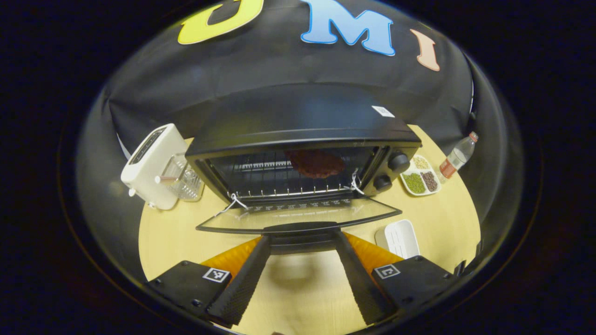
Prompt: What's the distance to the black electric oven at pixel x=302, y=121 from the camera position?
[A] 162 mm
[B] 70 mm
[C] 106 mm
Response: [A] 162 mm

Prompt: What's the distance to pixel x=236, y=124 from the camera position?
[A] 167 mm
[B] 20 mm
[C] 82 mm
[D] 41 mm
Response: [A] 167 mm

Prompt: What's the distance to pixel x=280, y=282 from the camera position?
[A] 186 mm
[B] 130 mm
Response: [A] 186 mm

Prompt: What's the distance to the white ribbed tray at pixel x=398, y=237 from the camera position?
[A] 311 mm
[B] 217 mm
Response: [B] 217 mm

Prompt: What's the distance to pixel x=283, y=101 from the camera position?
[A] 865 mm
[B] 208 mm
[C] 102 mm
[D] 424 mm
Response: [B] 208 mm

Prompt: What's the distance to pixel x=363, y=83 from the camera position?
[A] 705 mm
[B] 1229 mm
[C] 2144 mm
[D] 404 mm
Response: [D] 404 mm

